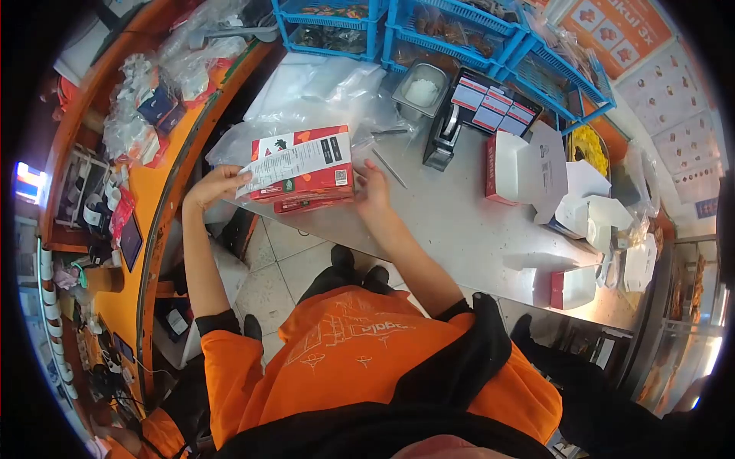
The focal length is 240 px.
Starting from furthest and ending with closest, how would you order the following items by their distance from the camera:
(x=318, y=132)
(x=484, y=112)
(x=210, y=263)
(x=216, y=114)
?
(x=216, y=114), (x=484, y=112), (x=318, y=132), (x=210, y=263)

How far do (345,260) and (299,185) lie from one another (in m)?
0.984

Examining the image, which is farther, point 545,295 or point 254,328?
point 254,328

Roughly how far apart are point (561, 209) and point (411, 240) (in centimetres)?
56.0

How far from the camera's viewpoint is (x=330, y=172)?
35.7 cm

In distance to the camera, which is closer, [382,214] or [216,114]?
[382,214]

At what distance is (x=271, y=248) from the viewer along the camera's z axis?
4.305 feet

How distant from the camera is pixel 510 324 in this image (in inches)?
52.04

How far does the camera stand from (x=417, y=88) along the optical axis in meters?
0.543

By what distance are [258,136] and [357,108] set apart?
0.243 metres

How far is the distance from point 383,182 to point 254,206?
13.48 inches

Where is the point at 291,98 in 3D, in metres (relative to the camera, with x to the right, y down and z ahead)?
(-0.217, -0.343, 0.513)

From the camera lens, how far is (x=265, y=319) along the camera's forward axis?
125.7 centimetres

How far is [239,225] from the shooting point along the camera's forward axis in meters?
1.207

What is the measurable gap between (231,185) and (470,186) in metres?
0.535

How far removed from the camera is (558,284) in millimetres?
498

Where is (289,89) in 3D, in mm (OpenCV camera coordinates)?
(-230, -375, 515)

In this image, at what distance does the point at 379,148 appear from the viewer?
558mm

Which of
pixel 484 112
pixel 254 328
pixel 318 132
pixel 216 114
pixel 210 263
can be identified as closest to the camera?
pixel 210 263

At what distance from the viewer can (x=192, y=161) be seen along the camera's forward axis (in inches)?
22.54

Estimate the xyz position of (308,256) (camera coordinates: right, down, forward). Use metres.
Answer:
(-0.379, 0.144, 1.287)

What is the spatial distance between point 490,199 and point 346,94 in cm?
44.1
